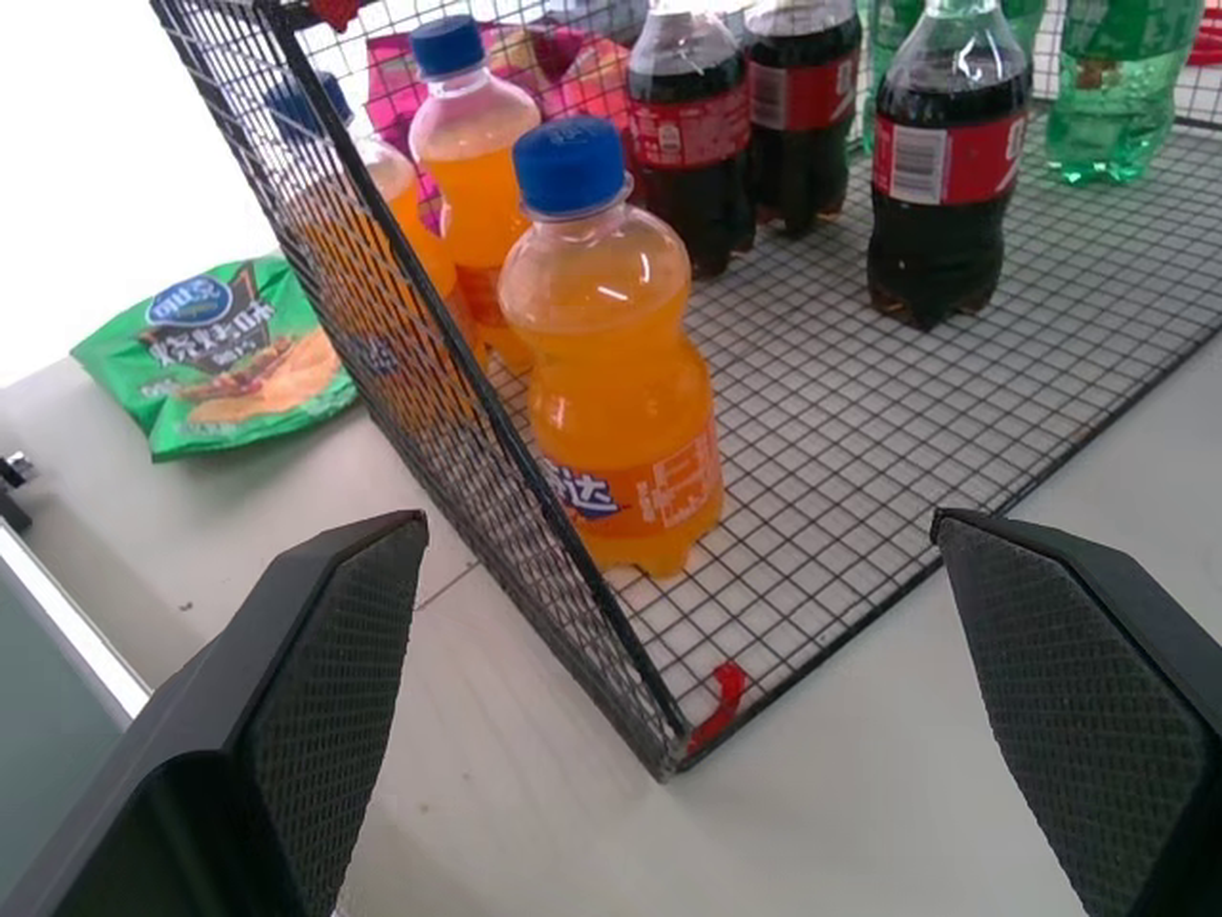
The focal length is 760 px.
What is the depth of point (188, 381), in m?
0.43
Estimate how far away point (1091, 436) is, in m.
0.29
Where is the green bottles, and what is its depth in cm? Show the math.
Position in the image: (1108, 77)
Opposite edges: (1060, 80), (1175, 98)
Span in pixels = √((1175 - 1060)² + (98 - 80)²) = 116 px
Real span ≈ 5.9 cm
Depth = focal length · real span / span in pixels = 760 · 5.9 / 116 = 38.7 cm
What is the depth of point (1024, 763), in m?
0.08
